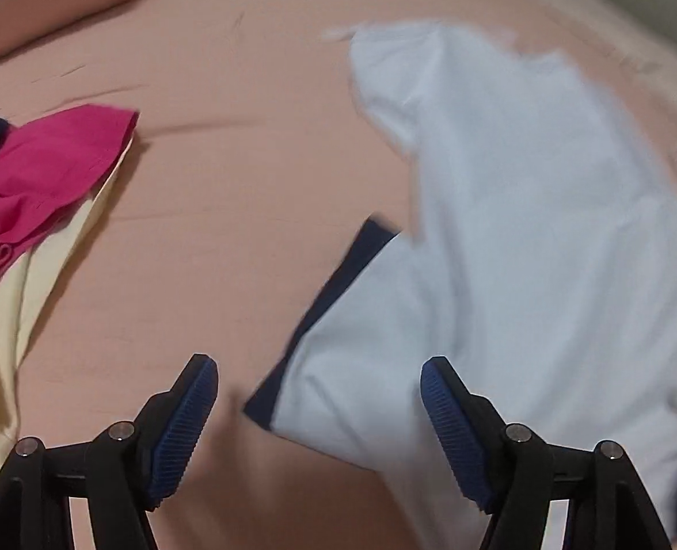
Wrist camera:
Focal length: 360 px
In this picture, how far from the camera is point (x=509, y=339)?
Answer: 165 millimetres
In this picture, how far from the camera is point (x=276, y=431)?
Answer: 139 millimetres
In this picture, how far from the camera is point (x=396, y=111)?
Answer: 262 millimetres
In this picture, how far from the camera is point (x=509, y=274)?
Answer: 184 millimetres
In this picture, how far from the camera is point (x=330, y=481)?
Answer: 132 millimetres
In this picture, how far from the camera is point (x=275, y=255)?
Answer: 186 millimetres
